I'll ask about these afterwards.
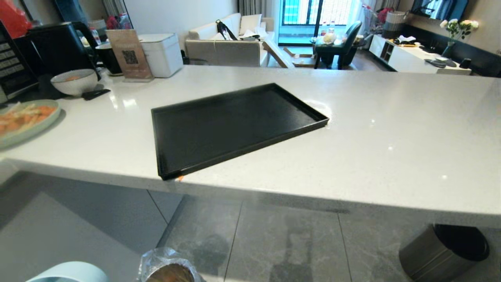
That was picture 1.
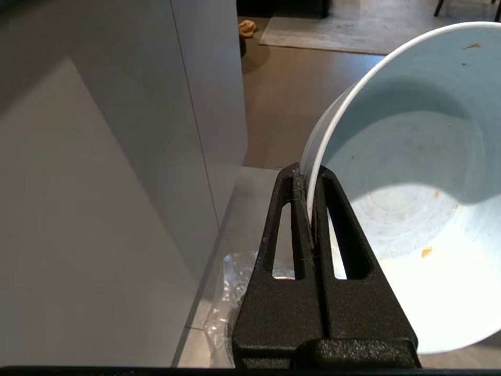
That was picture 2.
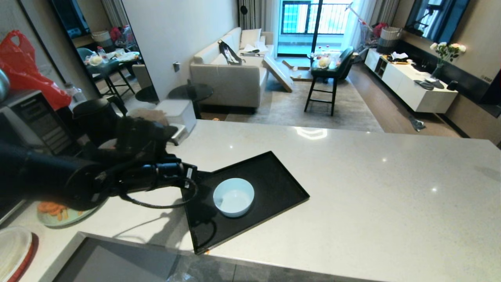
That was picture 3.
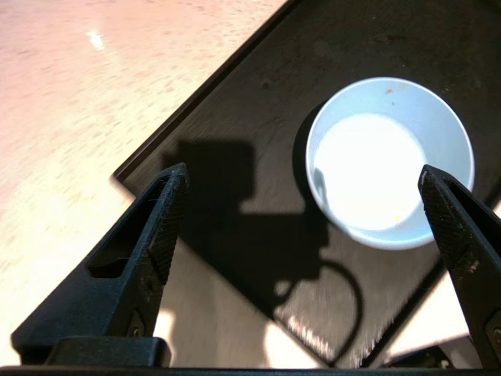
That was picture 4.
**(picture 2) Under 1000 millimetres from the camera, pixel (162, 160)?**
yes

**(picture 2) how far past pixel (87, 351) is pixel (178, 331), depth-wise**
It's 306 millimetres deeper.

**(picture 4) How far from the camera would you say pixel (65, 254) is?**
Close to 270 millimetres.

